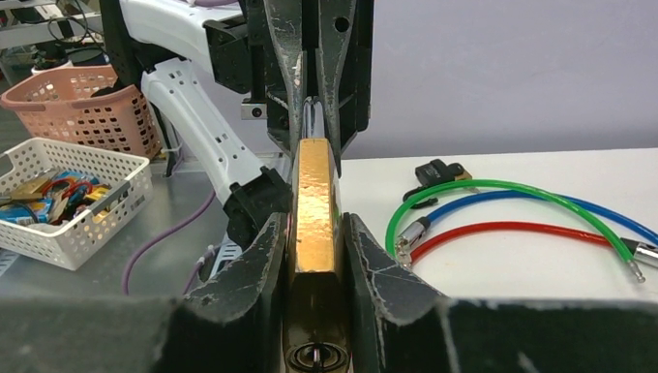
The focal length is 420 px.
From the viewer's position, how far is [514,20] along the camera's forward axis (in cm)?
68.9

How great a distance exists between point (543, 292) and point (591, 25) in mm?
458

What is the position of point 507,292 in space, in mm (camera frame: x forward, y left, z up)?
(538, -227, -134)

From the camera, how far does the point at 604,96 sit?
755 mm

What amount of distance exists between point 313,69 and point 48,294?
0.600 metres

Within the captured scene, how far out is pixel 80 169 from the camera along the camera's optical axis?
80.6 centimetres

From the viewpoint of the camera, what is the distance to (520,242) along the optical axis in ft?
1.988

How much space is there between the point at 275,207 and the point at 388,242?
0.186m

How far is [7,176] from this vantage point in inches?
29.85

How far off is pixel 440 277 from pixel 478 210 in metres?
0.158

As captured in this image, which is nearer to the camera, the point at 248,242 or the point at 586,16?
the point at 248,242

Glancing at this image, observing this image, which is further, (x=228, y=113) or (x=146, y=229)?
(x=228, y=113)

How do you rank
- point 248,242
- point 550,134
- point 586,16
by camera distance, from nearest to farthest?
point 248,242, point 586,16, point 550,134

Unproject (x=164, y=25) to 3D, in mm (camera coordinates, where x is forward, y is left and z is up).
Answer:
(430, 173, 169)

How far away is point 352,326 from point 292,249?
0.073 feet

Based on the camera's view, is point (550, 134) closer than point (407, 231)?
No

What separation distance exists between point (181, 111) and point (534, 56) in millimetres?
594

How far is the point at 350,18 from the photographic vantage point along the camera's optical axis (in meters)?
0.207

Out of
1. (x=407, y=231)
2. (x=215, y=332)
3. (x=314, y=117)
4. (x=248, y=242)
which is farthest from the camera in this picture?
(x=407, y=231)

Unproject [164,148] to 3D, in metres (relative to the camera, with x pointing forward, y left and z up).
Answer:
(0.846, 0.335, 0.077)

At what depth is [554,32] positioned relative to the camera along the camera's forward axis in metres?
0.695

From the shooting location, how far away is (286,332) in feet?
0.318

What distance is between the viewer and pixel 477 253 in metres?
0.597
